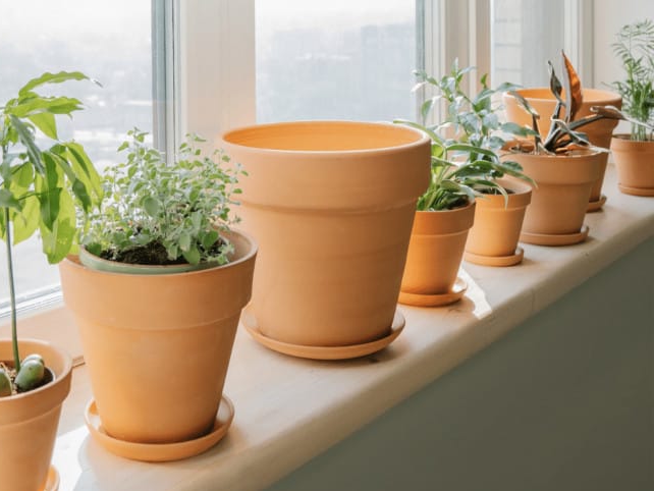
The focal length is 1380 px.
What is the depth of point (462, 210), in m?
1.502
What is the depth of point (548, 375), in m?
1.712
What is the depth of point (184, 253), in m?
1.125
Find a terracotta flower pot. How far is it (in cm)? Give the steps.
Position in the image: (328, 227)
Edge pixels: (322, 345), (334, 121)
Apparent span = √((334 - 322)² + (345 - 121)²) = 224 px
Real span ≈ 21.1 cm
Depth = focal length × real span / apparent span = 1380 × 21.1 / 224 = 130.0 cm
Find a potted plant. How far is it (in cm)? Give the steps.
Position in the image: (160, 302)
Edge pixels: (151, 457), (184, 143)
Apparent span = √((184 - 151)² + (457 - 143)²) = 316 px
Real span ≈ 26.1 cm
Depth = focal length × real span / apparent span = 1380 × 26.1 / 316 = 114.0 cm
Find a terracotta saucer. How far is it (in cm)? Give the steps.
Position in the image: (323, 349)
Edge pixels: (243, 327), (394, 339)
Apparent span = √((394 - 243)² + (339 - 327)²) = 151 px
Real span ≈ 14.7 cm
Depth = focal length × real span / apparent span = 1380 × 14.7 / 151 = 134.3 cm
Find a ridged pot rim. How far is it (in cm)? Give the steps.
Position in the image: (337, 152)
Edge pixels: (221, 138), (429, 140)
Apparent span = √((429 - 221)² + (140 - 138)²) = 208 px
Real span ≈ 20.0 cm
Depth = focal length × real span / apparent span = 1380 × 20.0 / 208 = 132.7 cm
